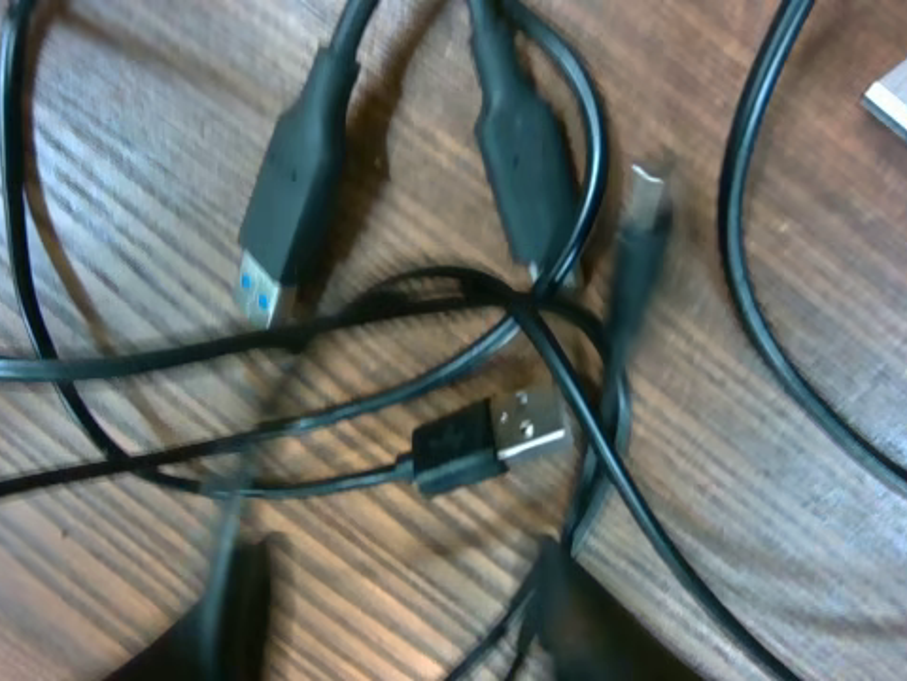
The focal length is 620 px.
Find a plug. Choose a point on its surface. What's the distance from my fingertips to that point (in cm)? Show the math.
Where the fingertips would meet: at (414, 564), depth ~ 9.5 cm
Plug: at (520, 131), depth ~ 9.3 cm
Forward = object depth - fingertip depth = 9.3 - 9.5 = -0.2 cm
Right of the fingertips ~ 1.6 cm
Down from the fingertips ~ -6.7 cm
Distance = sqrt(forward**2 + right**2 + down**2) = sqrt((-0.2)**2 + 1.6**2 + (-6.7)**2) = 6.9 cm
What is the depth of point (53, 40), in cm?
11.0
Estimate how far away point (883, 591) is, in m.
0.11
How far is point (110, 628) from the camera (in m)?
0.17
